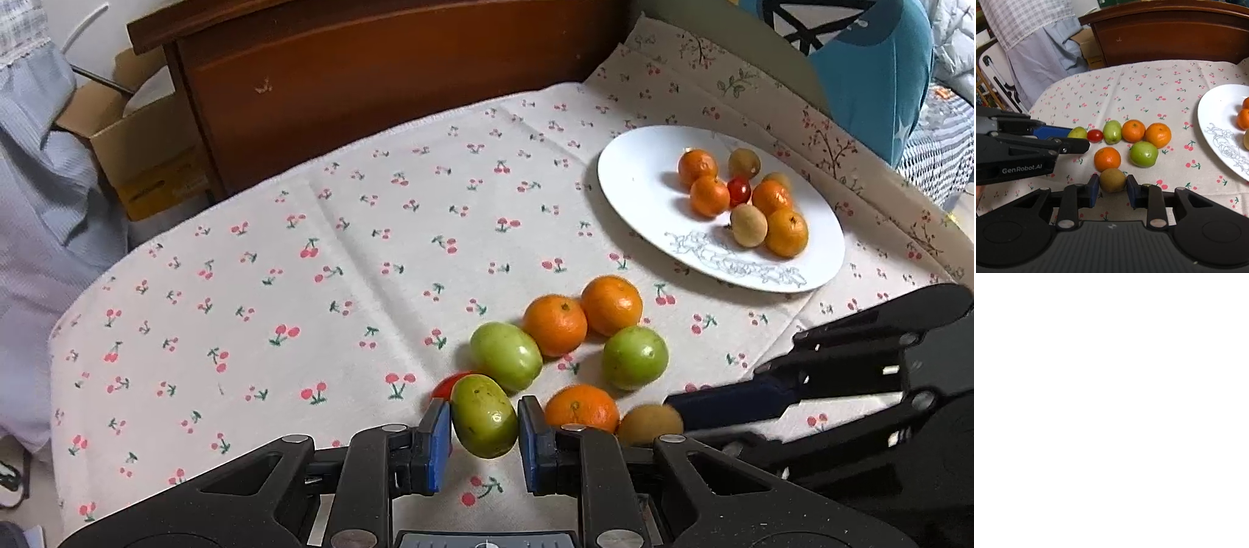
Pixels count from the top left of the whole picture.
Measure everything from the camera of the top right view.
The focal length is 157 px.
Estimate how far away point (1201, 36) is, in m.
0.263
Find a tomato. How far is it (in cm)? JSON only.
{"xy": [1095, 136], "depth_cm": 22.1}
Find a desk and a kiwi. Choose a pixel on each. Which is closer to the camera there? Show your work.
Desk: pixel (1156, 94), depth ≈ 26.3 cm
Kiwi: pixel (1113, 180), depth ≈ 13.8 cm
Compare the depths: 13.8 < 26.3
Closer to the camera: kiwi
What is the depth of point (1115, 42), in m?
0.367
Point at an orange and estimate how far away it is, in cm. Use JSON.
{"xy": [1107, 159], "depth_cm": 17.5}
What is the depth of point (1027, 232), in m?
0.046
